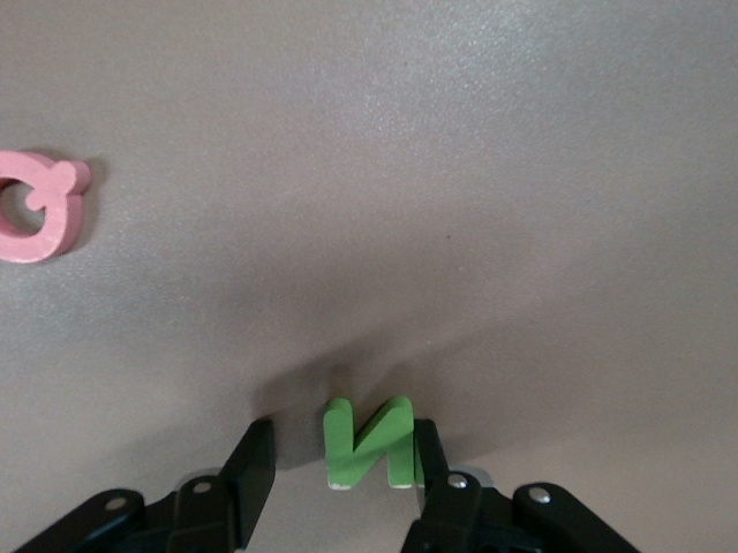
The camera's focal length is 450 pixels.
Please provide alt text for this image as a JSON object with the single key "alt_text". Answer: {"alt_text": "Black gripper fingers beside a green letter-shaped piece on a plain grey surface, with a pink letter-shaped piece at the left edge"}
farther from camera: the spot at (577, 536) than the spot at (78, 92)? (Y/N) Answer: N
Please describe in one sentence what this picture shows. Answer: A black two-fingered gripper is positioned around a green letter-shaped piece on a plain greyish surface, with a pink rounded letter-shaped piece partly visible at the left edge.
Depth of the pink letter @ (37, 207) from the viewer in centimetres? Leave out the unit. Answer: 12.9
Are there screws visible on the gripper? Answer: Yes, there are.
